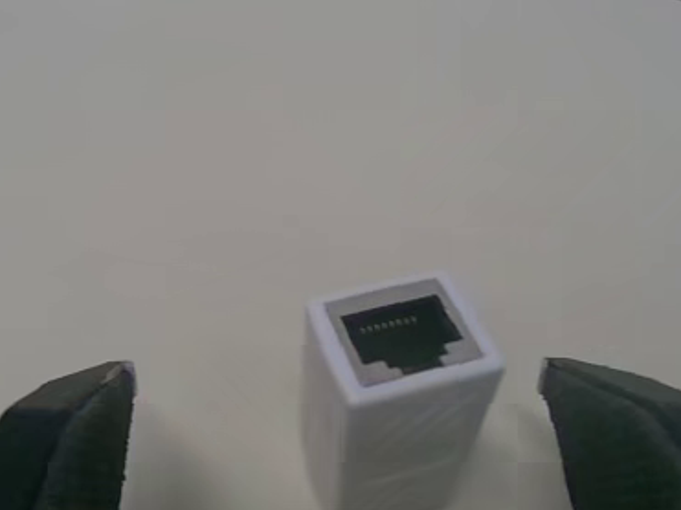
Question: which one is more distant the white coupler at (402,397) or the spot at pixel (252,419)
Answer: In this photo, of the white coupler at (402,397) and the spot at pixel (252,419), the more distant one is the spot at pixel (252,419).

Question: What distance is there between the white coupler at (402,397) and the spot at pixel (461,393)? Report lengths in millimetres.
Answer: The spot at pixel (461,393) lies at a distance from the white coupler at (402,397) of about 8 millimeters.

Question: how far apart the spot at pixel (428,294) and the spot at pixel (252,419)
Report lengths in millimetres.
Answer: distance from the spot at pixel (428,294) to the spot at pixel (252,419) is roughly 38 millimeters

Question: Give me the depth of the spot at pixel (342,503). Report lengths in millimetres.
Answer: The spot at pixel (342,503) has a depth from the camera of 99 millimeters.

